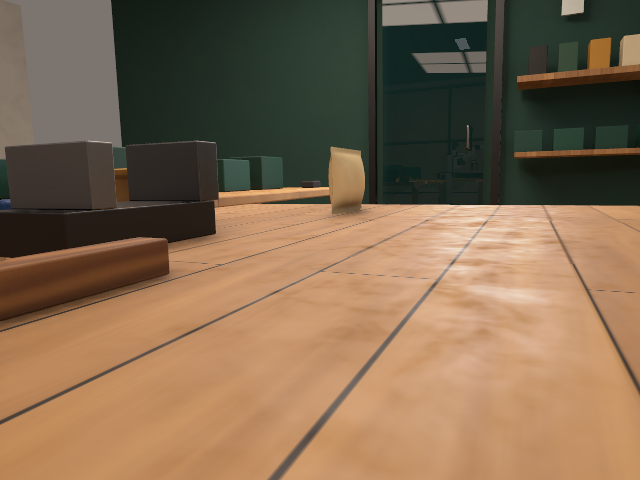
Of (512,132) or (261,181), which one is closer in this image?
(261,181)

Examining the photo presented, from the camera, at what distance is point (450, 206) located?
1.074m

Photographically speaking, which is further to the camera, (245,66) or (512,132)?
(245,66)

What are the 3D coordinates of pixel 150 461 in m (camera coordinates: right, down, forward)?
(-0.044, 0.057, 0.120)

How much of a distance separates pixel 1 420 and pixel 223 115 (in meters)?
5.615

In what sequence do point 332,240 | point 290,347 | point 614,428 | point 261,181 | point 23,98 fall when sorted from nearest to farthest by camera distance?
point 614,428 < point 290,347 < point 332,240 < point 261,181 < point 23,98

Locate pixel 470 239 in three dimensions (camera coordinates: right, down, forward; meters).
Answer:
(0.168, -0.001, 0.519)

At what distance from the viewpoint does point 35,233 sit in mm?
431

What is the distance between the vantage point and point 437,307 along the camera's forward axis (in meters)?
0.254

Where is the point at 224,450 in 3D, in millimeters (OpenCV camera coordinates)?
(-25, 56, 124)

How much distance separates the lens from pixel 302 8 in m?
4.891

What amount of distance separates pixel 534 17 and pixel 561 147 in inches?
47.80

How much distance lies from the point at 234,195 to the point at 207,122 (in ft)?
12.289

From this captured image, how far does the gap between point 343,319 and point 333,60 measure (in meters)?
4.974

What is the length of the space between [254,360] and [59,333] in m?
0.106

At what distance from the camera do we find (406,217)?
0.811 m

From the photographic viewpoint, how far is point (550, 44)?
13.226ft

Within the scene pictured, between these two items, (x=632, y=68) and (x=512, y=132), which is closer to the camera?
(x=632, y=68)

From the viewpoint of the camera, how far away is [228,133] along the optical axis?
214.70 inches

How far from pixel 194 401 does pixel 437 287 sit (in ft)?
0.622

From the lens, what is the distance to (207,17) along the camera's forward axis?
536.5 centimetres

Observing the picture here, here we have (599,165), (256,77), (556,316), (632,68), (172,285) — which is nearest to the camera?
(556,316)

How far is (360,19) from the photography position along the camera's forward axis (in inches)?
183.55
